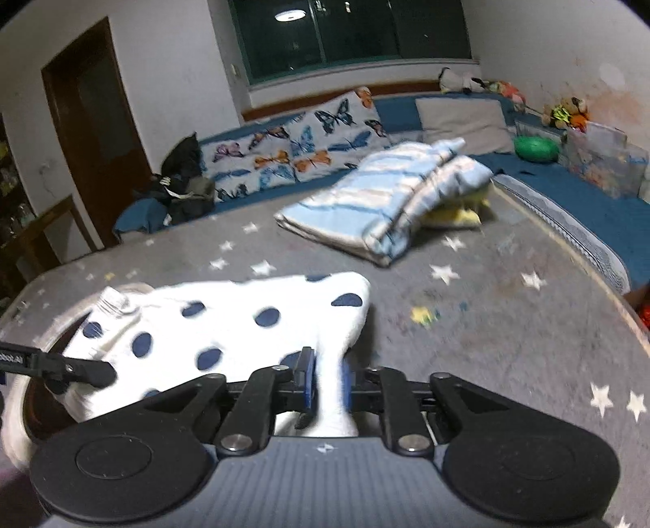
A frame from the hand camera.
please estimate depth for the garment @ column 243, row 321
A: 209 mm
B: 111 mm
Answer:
A
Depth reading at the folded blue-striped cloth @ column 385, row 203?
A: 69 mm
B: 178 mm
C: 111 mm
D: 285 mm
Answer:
D
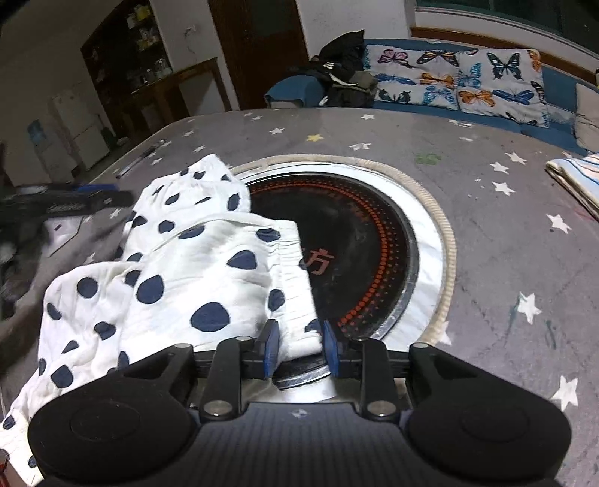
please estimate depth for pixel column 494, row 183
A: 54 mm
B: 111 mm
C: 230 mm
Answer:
C
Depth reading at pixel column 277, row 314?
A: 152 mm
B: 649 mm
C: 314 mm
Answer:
A
